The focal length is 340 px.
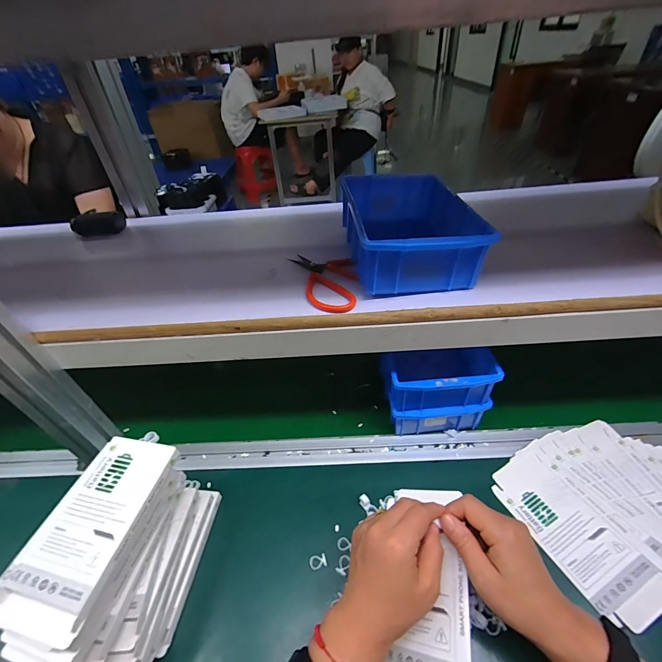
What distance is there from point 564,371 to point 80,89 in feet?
2.980

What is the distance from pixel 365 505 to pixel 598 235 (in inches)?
20.46

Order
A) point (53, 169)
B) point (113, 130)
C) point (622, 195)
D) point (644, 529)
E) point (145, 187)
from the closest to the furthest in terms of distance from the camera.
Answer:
1. point (644, 529)
2. point (622, 195)
3. point (113, 130)
4. point (145, 187)
5. point (53, 169)

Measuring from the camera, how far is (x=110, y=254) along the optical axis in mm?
546

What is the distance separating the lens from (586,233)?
530 millimetres

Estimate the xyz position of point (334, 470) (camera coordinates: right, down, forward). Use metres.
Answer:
(0.004, 0.189, 0.457)

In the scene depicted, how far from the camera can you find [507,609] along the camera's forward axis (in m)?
0.278

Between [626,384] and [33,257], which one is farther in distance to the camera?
[626,384]

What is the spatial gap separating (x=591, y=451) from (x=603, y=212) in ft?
1.094

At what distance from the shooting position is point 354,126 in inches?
99.03

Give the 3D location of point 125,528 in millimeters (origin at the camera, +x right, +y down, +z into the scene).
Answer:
(-176, 169, 290)

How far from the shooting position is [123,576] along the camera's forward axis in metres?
0.303

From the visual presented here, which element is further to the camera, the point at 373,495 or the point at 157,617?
the point at 373,495

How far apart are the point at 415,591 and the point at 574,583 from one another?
0.204m

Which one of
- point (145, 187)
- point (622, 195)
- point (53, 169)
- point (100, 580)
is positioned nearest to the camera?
point (100, 580)

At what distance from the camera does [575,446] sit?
44.3cm

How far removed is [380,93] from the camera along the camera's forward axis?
2.405 m

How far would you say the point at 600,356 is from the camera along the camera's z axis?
57.0 centimetres

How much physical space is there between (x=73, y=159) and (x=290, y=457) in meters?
0.982

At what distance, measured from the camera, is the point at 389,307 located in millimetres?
792

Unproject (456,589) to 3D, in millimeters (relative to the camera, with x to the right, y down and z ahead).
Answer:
(116, 239, 312)

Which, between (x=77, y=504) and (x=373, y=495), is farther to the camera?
(x=373, y=495)

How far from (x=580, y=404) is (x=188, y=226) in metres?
0.798
